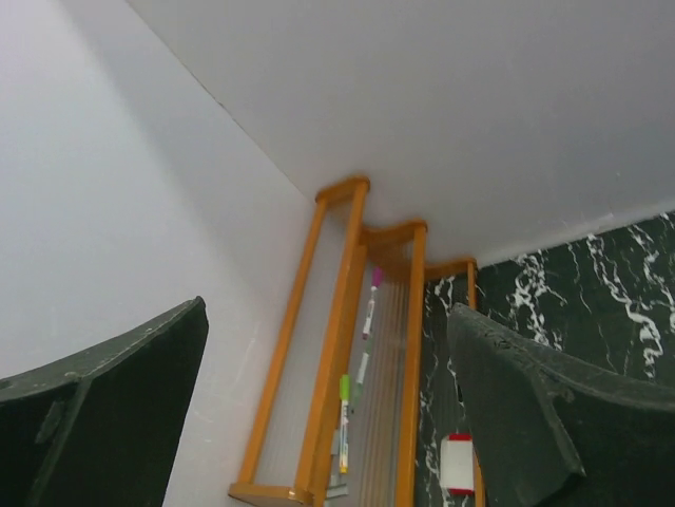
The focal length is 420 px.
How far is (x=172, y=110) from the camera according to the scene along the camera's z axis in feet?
1.780

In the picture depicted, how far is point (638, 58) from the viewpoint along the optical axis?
0.522 m

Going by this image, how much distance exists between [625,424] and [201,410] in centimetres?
46.2

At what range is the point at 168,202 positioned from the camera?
1.629ft

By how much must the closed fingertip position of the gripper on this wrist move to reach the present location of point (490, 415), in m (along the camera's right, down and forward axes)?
(0.044, 0.022, -0.043)

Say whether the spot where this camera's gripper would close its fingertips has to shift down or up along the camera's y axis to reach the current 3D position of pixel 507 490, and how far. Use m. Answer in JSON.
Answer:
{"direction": "down", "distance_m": 0.037}

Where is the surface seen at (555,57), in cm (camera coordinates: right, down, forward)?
(29.4, -25.9, 53.3)

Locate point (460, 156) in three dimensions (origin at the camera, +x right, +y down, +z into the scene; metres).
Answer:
(0.209, -0.159, 0.659)

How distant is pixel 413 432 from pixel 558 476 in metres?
0.483

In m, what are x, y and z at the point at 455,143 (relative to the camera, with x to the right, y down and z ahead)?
(0.196, -0.176, 0.643)

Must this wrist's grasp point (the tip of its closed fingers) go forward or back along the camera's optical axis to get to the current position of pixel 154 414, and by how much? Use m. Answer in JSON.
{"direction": "back", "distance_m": 0.044}

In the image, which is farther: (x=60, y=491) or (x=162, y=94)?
(x=162, y=94)

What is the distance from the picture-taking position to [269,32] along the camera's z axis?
545mm

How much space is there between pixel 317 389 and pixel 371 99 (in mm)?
410

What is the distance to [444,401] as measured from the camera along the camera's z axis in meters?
0.681

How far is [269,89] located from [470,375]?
22.58 inches

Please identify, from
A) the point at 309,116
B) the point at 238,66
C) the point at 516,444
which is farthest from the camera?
the point at 309,116

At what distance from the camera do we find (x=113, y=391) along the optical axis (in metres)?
0.086

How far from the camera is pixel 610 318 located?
60.9 centimetres

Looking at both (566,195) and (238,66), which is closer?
(238,66)

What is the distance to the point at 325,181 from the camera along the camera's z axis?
724 millimetres

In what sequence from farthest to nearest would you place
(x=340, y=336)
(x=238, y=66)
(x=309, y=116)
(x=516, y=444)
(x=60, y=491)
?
(x=309, y=116) → (x=238, y=66) → (x=340, y=336) → (x=516, y=444) → (x=60, y=491)

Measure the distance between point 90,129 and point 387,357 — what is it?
50.0 centimetres

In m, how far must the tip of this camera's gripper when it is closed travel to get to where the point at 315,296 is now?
0.487

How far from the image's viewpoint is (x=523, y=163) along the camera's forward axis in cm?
65.2

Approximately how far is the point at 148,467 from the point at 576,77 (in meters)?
0.654

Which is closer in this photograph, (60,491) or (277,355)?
(60,491)
